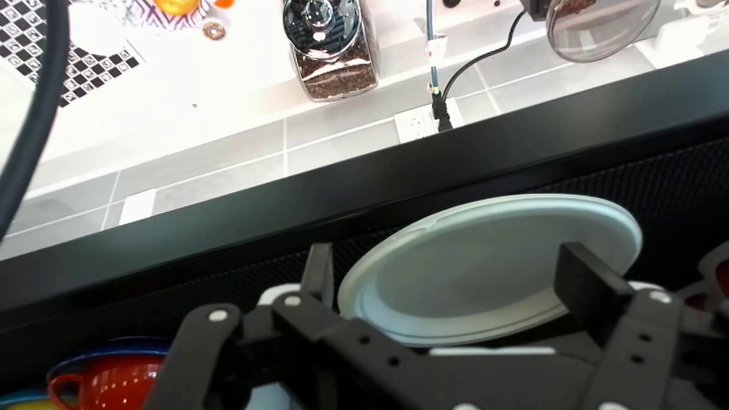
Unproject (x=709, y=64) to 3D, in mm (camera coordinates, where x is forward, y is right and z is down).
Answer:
(250, 204, -86)

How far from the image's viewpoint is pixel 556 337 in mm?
487

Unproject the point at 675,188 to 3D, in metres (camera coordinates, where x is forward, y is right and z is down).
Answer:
(0.276, 0.204, -0.013)

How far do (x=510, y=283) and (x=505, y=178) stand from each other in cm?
12.1

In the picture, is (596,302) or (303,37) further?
(303,37)

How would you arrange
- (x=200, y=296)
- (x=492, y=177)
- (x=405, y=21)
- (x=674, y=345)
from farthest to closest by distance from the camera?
(x=405, y=21) > (x=200, y=296) > (x=492, y=177) > (x=674, y=345)

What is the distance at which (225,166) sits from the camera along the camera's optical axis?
859 mm

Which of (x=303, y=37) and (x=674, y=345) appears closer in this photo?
(x=674, y=345)

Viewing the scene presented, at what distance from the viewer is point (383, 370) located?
0.08 m

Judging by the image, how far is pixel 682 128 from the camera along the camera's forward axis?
0.23 m

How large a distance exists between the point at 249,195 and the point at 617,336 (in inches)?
9.55

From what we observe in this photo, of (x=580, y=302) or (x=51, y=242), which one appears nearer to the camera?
(x=580, y=302)

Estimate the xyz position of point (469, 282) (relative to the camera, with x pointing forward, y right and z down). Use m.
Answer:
(0.321, 0.079, 0.057)

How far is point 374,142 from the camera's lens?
2.577 ft

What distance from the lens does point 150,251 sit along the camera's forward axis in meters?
0.28

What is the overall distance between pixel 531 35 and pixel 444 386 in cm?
87.1

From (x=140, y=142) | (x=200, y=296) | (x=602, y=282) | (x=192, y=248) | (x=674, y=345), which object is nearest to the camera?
(x=674, y=345)

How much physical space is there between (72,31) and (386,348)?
85.2 cm

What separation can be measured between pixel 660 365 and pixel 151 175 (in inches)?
38.64

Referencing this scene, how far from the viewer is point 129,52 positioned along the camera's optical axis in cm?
82.8

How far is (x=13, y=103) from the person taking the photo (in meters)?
0.89

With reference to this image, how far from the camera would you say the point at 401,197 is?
0.831 ft

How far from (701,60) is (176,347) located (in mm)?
316
